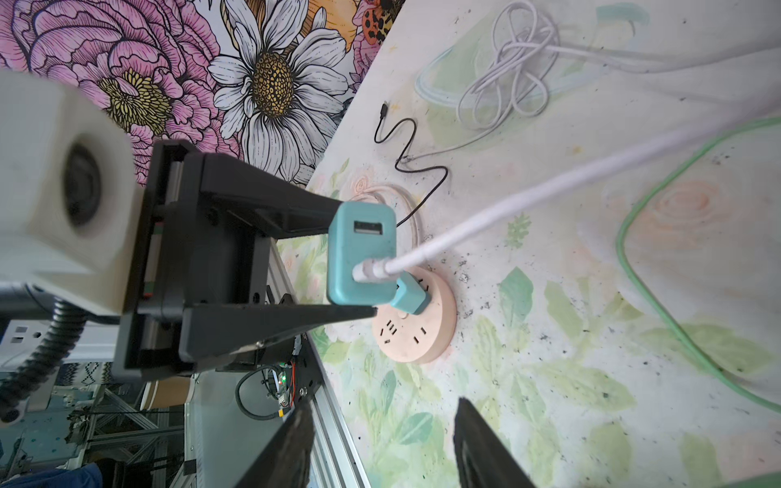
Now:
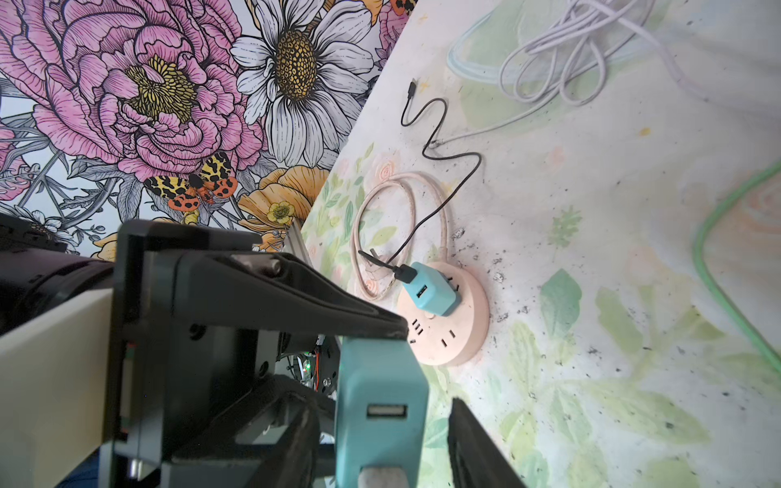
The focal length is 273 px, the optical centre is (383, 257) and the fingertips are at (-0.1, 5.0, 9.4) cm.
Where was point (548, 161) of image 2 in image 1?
[503, 174]
